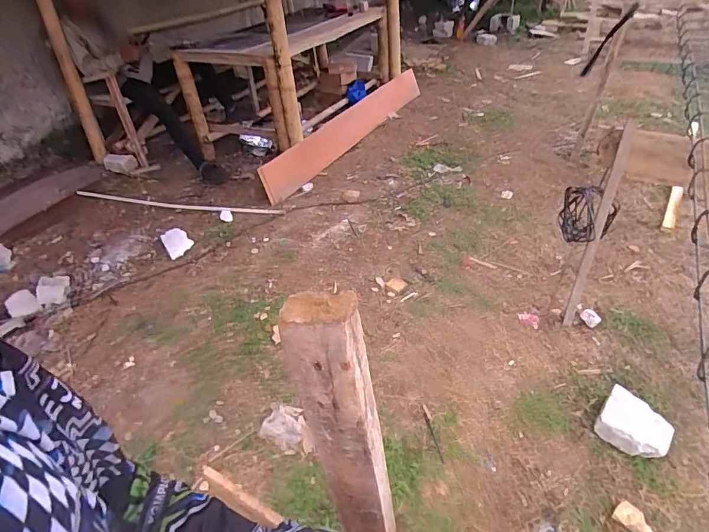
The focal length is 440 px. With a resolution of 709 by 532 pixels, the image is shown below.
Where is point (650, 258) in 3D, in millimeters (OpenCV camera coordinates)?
(1499, -40, 2243)

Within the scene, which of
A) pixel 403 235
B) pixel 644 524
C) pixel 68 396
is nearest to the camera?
pixel 68 396

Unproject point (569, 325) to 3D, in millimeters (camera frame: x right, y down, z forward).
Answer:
(928, 257, 1916)

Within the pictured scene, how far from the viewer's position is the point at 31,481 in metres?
0.203

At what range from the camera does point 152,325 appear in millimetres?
2025

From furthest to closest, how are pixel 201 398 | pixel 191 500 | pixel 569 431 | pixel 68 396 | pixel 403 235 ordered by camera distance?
pixel 403 235
pixel 201 398
pixel 569 431
pixel 191 500
pixel 68 396

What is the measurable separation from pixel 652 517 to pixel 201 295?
6.373 feet

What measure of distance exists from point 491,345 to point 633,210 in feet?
4.395

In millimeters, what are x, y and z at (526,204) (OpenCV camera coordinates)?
(1022, -363, 2631)

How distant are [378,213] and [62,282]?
1.705 meters

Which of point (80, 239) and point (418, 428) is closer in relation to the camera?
point (418, 428)

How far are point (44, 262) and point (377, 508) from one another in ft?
8.646

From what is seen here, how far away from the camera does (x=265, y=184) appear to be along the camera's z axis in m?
2.825

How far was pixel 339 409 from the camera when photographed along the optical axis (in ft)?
1.178

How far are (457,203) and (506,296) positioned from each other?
85.2cm

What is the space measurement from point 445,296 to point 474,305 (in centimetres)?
13.8

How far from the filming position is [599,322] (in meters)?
1.894

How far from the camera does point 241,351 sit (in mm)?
1872

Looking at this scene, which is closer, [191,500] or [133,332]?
[191,500]

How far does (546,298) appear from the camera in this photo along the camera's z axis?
2063 millimetres

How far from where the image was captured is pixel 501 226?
8.274 ft

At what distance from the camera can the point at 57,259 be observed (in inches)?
96.72
